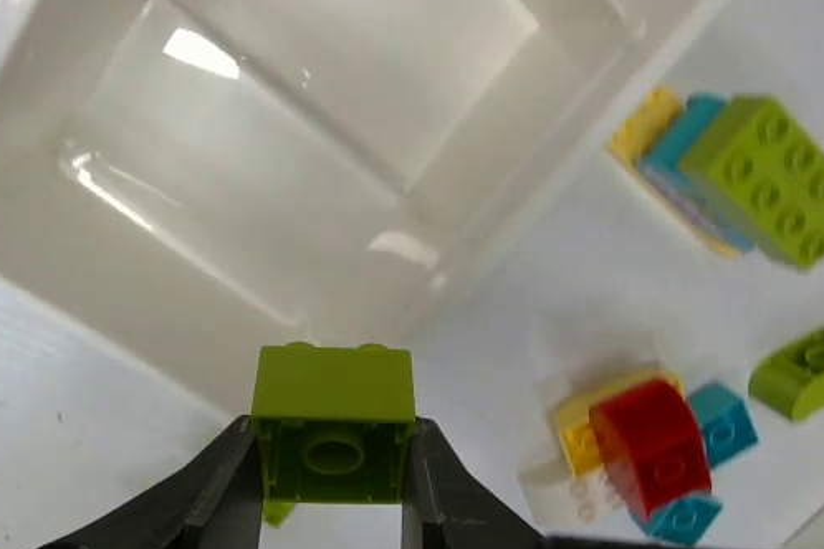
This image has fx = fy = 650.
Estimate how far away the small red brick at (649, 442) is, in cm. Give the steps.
Physical size ≈ 5.3 cm
Edge pixels: (626, 392), (675, 499)
Size in the image = √((675 − 626)² + (499 − 392)²) = 118 px
Depth = focal length × physical size / size in the image = 650 × 5.3 / 118 = 29.2 cm
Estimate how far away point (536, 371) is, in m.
0.321
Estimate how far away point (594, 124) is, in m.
0.185
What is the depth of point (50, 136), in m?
0.239
